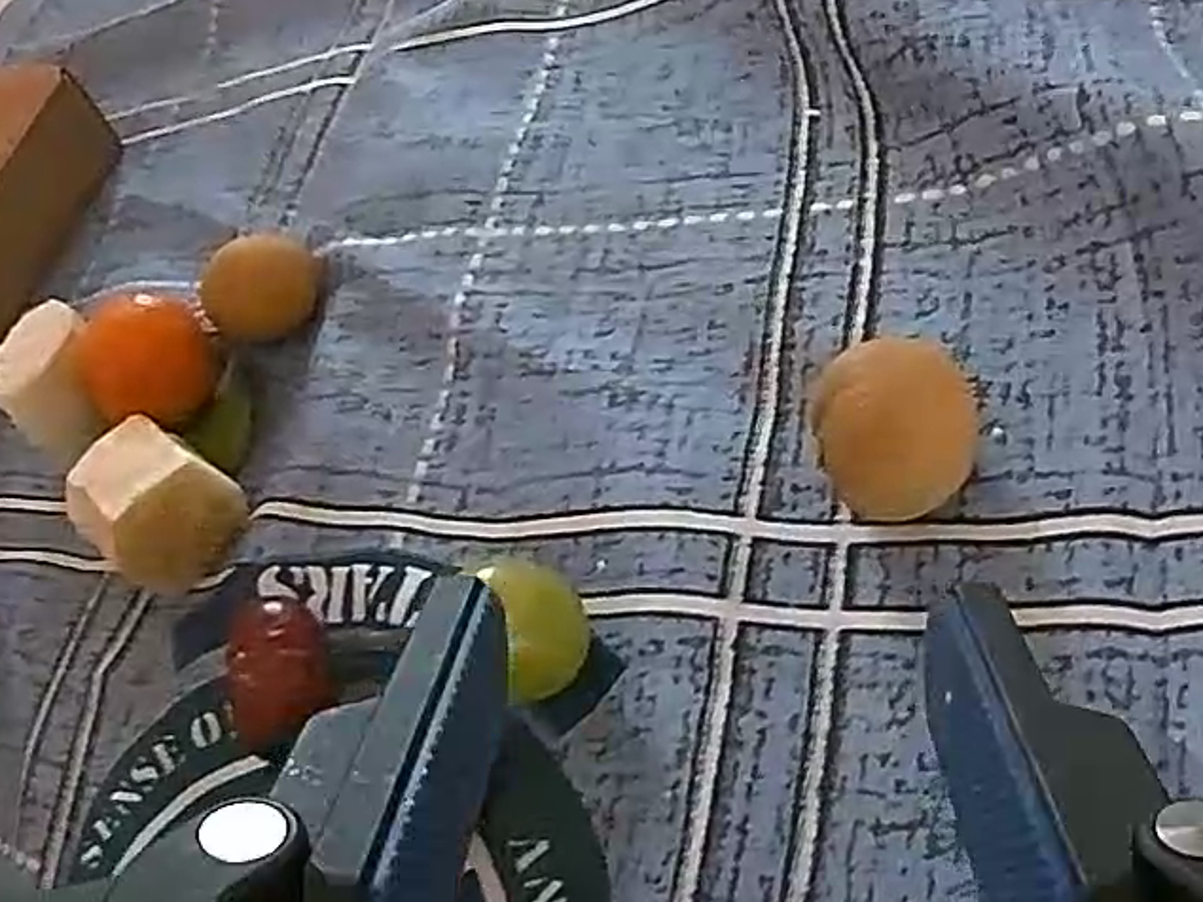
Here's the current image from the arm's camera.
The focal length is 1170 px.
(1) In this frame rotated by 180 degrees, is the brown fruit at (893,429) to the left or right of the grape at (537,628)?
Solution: Left.
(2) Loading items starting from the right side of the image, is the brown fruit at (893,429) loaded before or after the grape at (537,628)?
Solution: Before.
